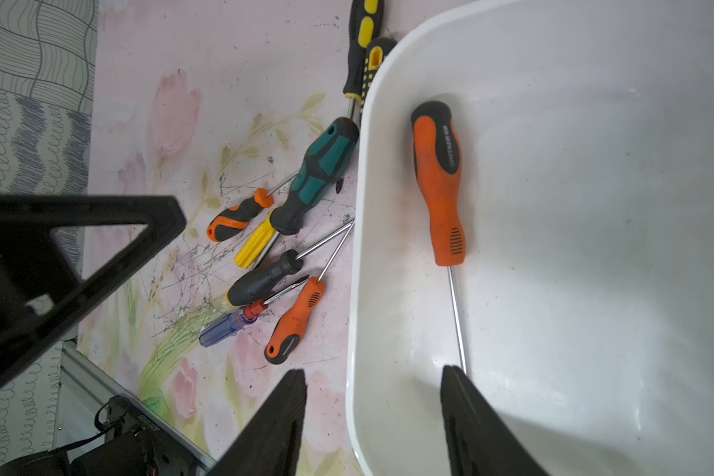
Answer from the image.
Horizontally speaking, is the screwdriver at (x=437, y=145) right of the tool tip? yes
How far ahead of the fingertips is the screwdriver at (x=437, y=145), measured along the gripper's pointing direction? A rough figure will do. That'd be 4 in.
